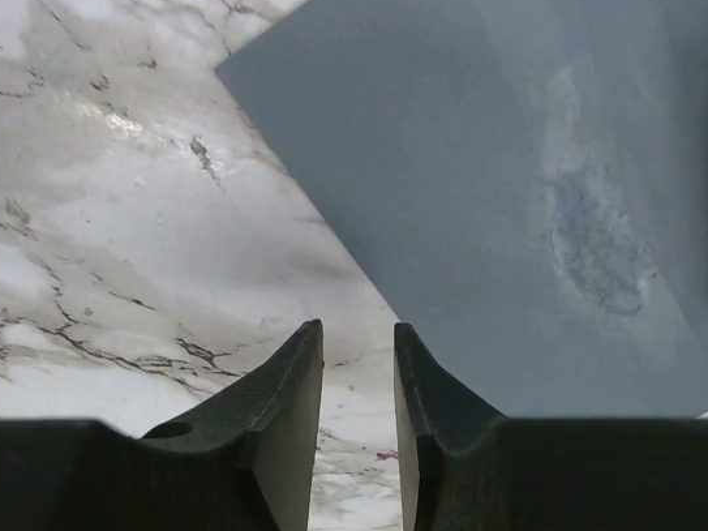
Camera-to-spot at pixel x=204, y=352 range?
7.0 inches
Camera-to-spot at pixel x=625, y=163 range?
6.1 inches
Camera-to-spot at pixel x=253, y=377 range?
4.0 inches
